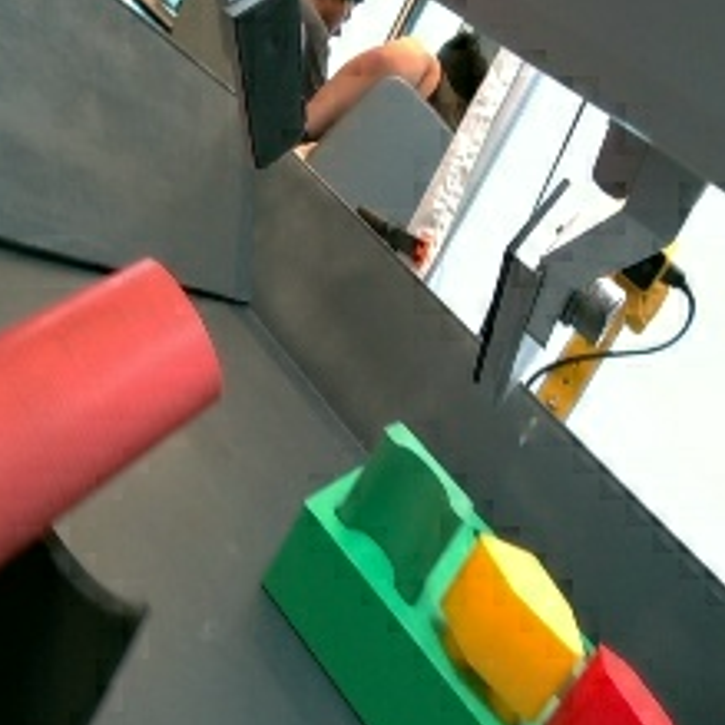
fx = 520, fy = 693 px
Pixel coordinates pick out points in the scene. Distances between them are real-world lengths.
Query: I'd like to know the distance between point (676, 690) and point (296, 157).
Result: Estimated: 22.7 inches.
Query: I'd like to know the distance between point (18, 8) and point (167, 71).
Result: Estimated: 6.4 inches.
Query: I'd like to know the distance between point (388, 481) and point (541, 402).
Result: Estimated: 11.0 inches.
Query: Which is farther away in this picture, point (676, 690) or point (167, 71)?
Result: I think point (167, 71).
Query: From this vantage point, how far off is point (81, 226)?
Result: That's 16.4 inches.
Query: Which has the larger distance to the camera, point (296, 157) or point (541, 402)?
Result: The more distant is point (296, 157).
